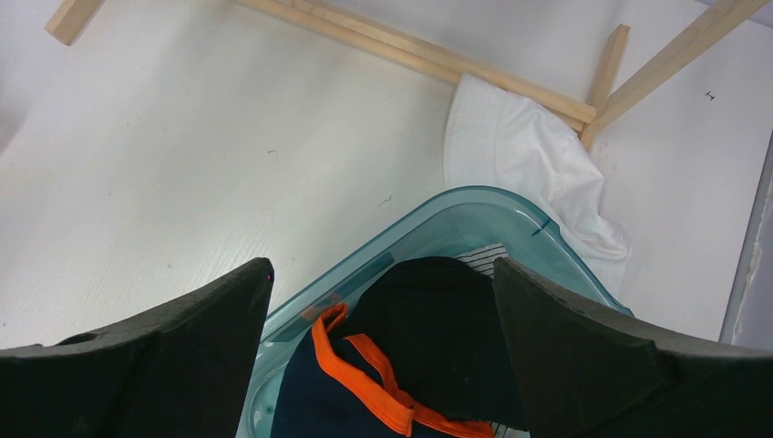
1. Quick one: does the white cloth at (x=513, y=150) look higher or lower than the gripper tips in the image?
In the image, the white cloth at (x=513, y=150) appears higher than the gripper tips.
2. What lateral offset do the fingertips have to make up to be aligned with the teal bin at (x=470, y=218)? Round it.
Maybe 8 centimetres to the right.
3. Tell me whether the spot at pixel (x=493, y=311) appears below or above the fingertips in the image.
In the image, the spot at pixel (x=493, y=311) is below the fingertips.
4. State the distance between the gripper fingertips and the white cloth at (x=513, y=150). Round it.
Around 30 centimetres to the white cloth at (x=513, y=150).
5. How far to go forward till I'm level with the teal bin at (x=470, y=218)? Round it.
About 14 centimetres along the axis.
